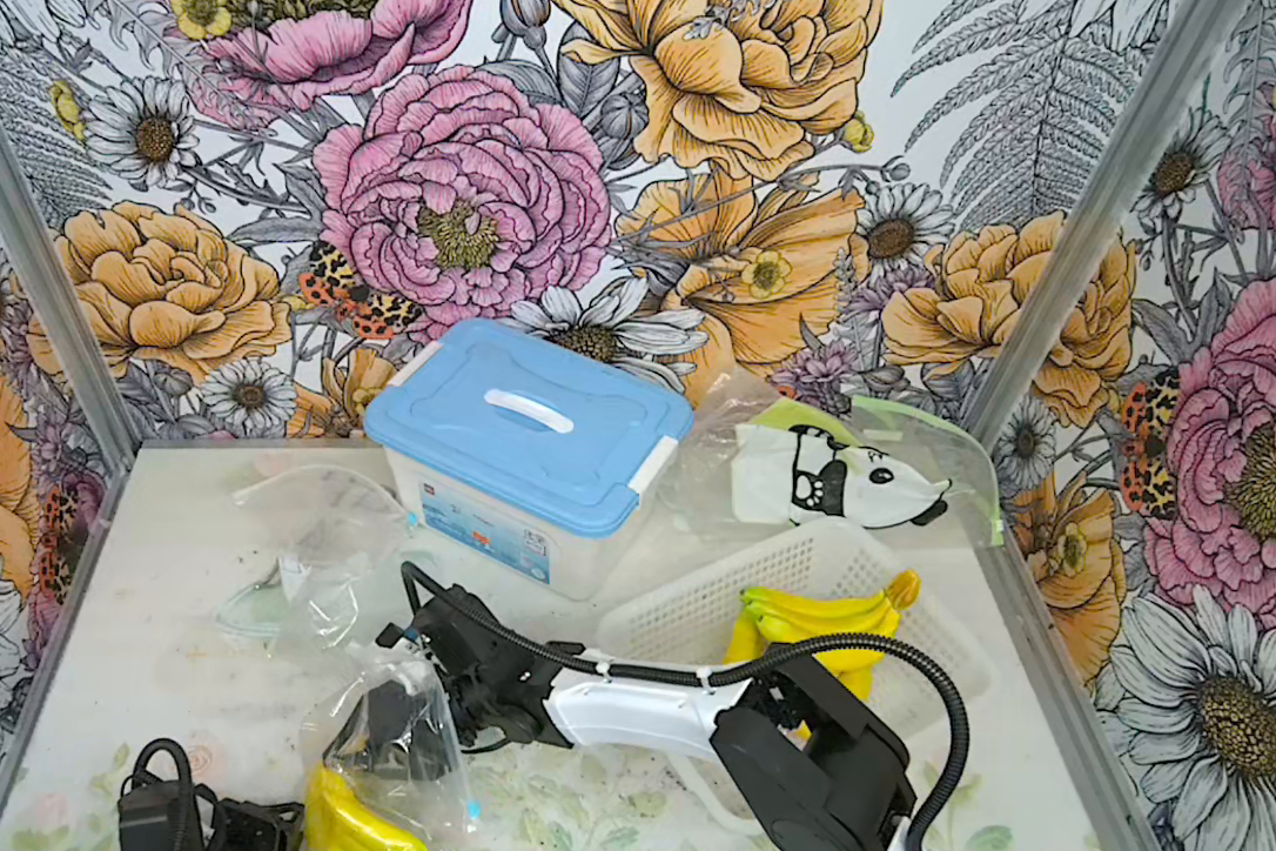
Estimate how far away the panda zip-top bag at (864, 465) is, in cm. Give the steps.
Opposite edges: (730, 452), (999, 478)
Actual span ≈ 32.3 cm
Span in pixels = √((999 - 730)² + (478 - 452)²) = 270 px
Focal length ≈ 890 px
Distance = focal length · actual span / span in pixels = 890 · 32.3 / 270 = 106.5 cm
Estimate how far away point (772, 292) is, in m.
1.105
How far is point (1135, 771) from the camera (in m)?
0.971
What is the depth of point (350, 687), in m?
0.826
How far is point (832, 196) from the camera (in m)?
1.016
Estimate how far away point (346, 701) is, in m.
0.826
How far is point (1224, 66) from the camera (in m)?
0.841
